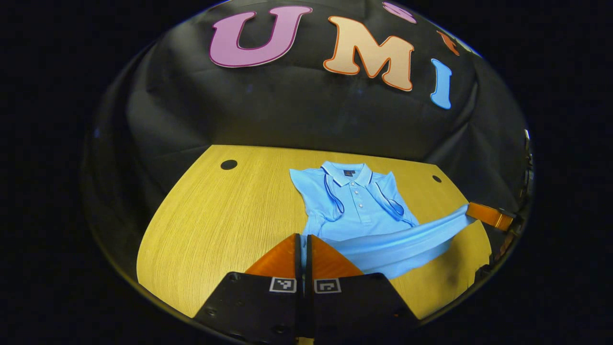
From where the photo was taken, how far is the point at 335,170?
440mm

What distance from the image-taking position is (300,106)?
426 mm

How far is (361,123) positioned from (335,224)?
0.385 metres

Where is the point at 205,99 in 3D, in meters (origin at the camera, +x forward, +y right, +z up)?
(0.357, -0.330, 0.276)

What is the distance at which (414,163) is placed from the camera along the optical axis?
0.568 meters

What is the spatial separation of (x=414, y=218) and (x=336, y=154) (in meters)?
0.366

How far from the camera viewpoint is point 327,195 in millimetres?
349

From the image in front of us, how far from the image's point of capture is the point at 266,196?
339 millimetres

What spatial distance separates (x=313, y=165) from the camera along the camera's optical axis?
0.472 m

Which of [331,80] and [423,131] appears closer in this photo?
[331,80]

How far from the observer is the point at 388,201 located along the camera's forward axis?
1.077 feet

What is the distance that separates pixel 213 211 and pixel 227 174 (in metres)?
0.141

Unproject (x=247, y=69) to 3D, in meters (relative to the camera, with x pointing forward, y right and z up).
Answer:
(0.315, -0.170, 0.346)

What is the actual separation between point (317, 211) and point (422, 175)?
0.498 metres

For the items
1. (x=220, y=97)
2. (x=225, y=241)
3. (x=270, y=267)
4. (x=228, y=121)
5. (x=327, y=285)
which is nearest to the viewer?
(x=327, y=285)

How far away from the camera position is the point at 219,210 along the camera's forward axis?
282 mm

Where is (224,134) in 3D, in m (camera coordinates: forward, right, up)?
(0.470, -0.290, 0.161)

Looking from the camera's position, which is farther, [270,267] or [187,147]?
[187,147]

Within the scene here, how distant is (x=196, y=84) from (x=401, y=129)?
75.5 centimetres

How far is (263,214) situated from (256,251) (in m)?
0.090

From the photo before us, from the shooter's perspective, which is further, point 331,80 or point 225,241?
point 331,80

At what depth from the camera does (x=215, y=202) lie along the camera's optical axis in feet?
0.978

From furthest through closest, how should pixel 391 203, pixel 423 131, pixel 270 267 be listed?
pixel 423 131 → pixel 391 203 → pixel 270 267
